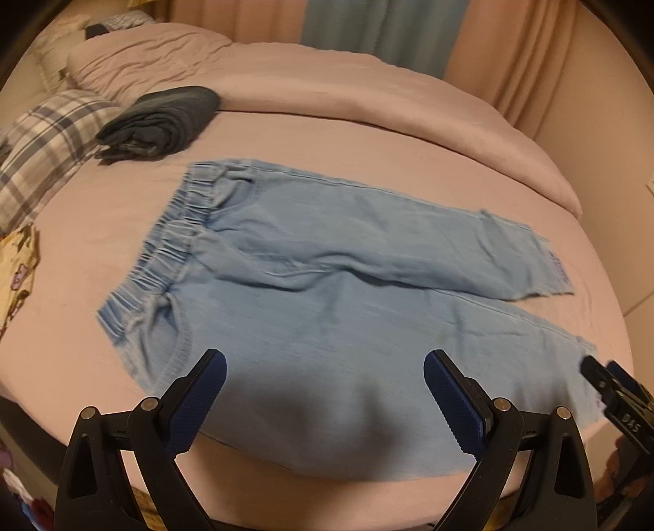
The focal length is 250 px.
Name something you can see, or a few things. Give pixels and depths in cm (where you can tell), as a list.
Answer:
- bed (408, 135): 50.8 cm
- plaid pillow (44, 155)

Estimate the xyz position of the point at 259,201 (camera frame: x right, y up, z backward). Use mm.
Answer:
(-65, 82, -240)

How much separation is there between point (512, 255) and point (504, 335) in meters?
0.129

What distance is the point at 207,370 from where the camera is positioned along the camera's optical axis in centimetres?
9.3

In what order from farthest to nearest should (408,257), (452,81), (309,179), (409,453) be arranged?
(452,81), (309,179), (408,257), (409,453)

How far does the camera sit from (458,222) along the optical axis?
294mm

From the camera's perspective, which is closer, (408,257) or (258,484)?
(258,484)

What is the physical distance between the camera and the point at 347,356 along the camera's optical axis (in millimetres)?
180

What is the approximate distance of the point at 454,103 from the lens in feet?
2.082

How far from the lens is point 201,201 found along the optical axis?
0.218 m

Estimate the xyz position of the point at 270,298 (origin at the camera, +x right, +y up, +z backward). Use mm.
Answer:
(-41, -11, -192)

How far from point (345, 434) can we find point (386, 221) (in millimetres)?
206

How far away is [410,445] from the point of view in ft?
0.489

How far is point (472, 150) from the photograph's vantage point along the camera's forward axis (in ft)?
1.666

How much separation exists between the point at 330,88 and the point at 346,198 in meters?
0.363

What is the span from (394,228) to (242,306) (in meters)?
0.167

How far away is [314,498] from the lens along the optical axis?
0.124 m

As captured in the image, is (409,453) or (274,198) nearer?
(409,453)
